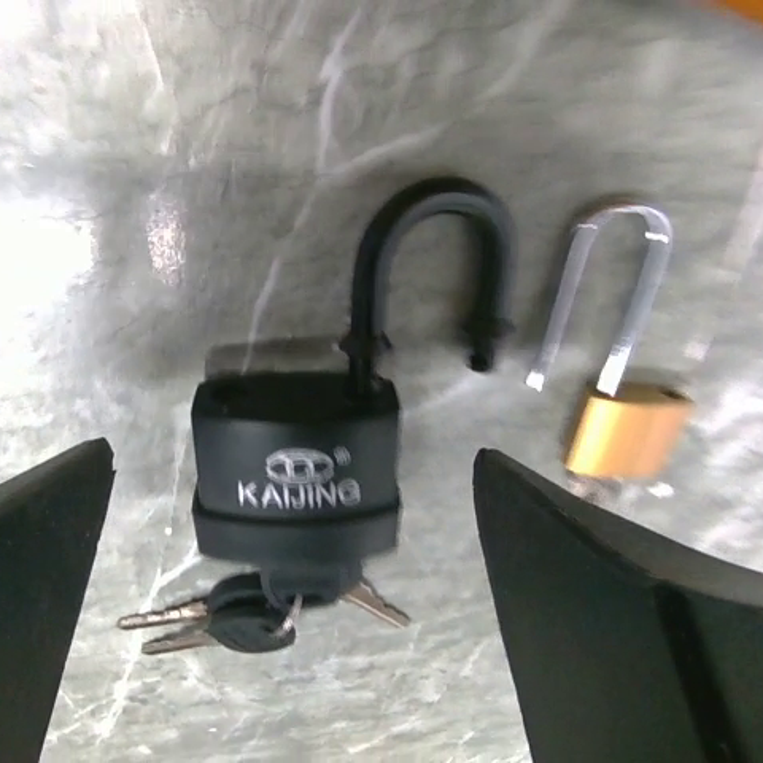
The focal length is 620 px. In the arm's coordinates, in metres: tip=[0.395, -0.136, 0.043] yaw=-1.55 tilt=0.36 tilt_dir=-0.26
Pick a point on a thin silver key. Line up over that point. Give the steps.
Thin silver key: pixel (371, 595)
Going straight down, the gripper lands at: (291, 449)
Error right in the picture ≈ 0.029 m
Error up in the picture ≈ -0.090 m
Picture right, in the arm's axes = (cos(yaw), sin(yaw)) = (cos(-1.55), sin(-1.55)) = (0.021, -1.000)
Picture up, in the arm's axes = (-sin(yaw), cos(yaw)) = (1.000, 0.021)
Move = error right × picture right + error up × picture up = 0.029 × (0.021, -1.000) + (-0.090) × (1.000, 0.021) = (-0.089, -0.031) m
Goal = tip + move = (0.395, -0.136) + (-0.089, -0.031) = (0.306, -0.167) m
Distance to move = √((-0.089)² + (-0.031)²) = 0.094 m
Already lined up (within 0.02 m)? 0.094 ≥ 0.02, so no
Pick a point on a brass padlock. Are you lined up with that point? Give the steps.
Brass padlock: pixel (631, 422)
Going straight down, the gripper lands at: (291, 449)
Error right in the picture ≈ 0.096 m
Error up in the picture ≈ -0.005 m, ignoring height (the point only appears above the landing spot because of the viewpoint)
Picture right, in the arm's axes = (cos(yaw), sin(yaw)) = (cos(-1.55), sin(-1.55)) = (0.021, -1.000)
Picture up, in the arm's axes = (-sin(yaw), cos(yaw)) = (1.000, 0.021)
Move = error right × picture right + error up × picture up = 0.096 × (0.021, -1.000) + (-0.005) × (1.000, 0.021) = (-0.003, -0.096) m
Goal = tip + move = (0.395, -0.136) + (-0.003, -0.096) = (0.392, -0.232) m
Distance to move = √((-0.003)² + (-0.096)²) = 0.096 m
Lined up (within 0.02 m)? 0.096 ≥ 0.02, so no
